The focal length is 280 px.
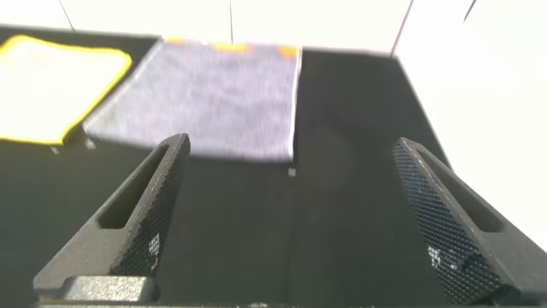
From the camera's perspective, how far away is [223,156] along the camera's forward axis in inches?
16.54

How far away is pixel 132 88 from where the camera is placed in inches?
20.27

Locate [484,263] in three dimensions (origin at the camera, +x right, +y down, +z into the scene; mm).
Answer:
(55, 27, 71)

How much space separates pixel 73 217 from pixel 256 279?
0.783 ft

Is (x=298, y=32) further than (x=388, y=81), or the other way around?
(x=298, y=32)

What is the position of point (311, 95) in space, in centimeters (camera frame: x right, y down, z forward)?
(7.8, -12.0, 54.2)

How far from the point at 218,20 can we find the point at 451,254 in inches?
26.91

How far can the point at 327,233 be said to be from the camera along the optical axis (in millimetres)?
339

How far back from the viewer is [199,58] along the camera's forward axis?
0.60 meters

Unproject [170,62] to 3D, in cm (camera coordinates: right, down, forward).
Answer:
(-21.3, -20.0, 58.3)

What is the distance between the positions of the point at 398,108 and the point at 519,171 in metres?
0.24

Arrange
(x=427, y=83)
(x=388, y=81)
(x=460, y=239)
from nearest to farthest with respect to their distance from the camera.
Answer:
1. (x=460, y=239)
2. (x=427, y=83)
3. (x=388, y=81)

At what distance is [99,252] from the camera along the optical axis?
0.228 ft

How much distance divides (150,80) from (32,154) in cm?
22.6

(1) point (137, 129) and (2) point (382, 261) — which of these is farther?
(1) point (137, 129)

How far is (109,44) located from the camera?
628 millimetres

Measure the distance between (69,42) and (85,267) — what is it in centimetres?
75.8

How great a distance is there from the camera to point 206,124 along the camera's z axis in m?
0.46

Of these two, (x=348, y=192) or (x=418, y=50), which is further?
(x=418, y=50)

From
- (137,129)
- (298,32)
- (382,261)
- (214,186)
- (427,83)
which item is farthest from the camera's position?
(298,32)

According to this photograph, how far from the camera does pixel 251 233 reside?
13.18 inches

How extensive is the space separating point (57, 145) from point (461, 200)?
0.51 m

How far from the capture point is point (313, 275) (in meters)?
0.30
